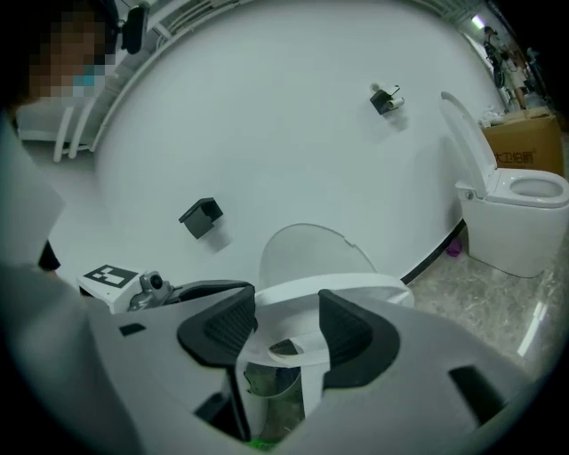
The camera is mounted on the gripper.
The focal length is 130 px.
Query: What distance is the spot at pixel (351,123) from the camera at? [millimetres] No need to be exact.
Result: Roughly 522 millimetres from the viewpoint.
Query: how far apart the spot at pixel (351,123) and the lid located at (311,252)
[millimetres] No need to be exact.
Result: Somewhere around 639 millimetres.
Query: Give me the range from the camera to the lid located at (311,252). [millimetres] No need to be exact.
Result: Around 358 millimetres.
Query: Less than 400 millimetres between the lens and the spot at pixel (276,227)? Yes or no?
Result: no
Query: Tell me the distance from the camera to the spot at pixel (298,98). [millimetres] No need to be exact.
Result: Around 506 millimetres.
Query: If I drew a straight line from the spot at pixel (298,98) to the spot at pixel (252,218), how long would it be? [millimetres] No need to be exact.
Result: Close to 632 millimetres.
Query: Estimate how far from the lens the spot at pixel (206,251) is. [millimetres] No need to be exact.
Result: Estimated at 678 millimetres.
